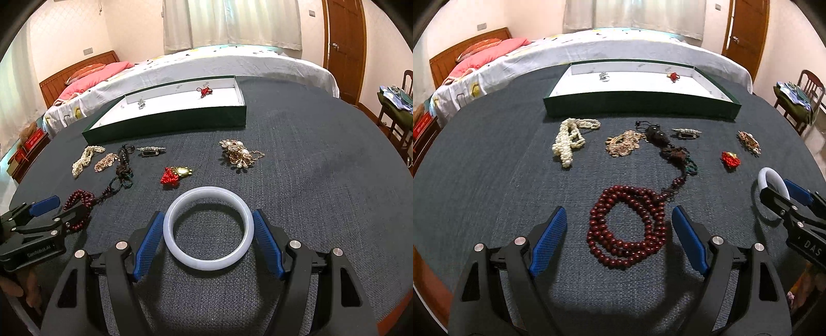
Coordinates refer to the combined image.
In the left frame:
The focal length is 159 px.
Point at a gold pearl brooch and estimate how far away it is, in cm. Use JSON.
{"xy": [239, 153], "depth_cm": 17.3}
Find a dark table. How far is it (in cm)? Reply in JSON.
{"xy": [309, 180], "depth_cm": 14.8}
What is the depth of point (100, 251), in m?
0.12
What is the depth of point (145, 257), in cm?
7.4
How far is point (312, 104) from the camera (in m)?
0.29
